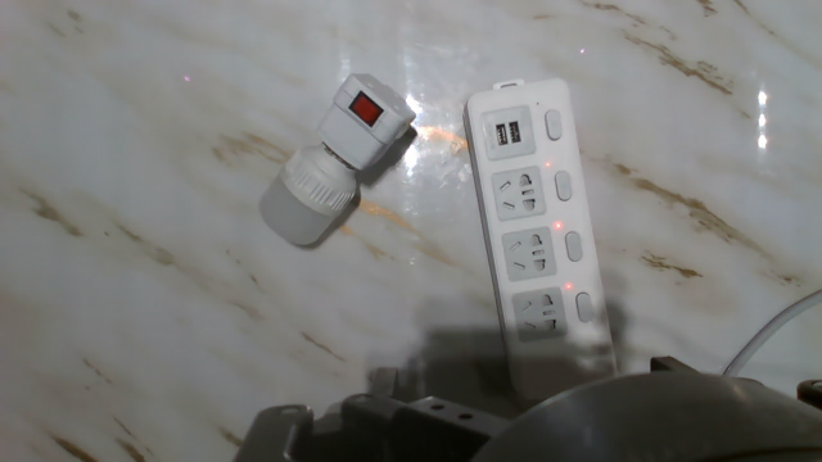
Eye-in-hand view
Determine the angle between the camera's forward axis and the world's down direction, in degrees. 1
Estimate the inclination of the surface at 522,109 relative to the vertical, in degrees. 88
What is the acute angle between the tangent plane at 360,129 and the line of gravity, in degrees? 66
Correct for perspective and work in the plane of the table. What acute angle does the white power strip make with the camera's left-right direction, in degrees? 80
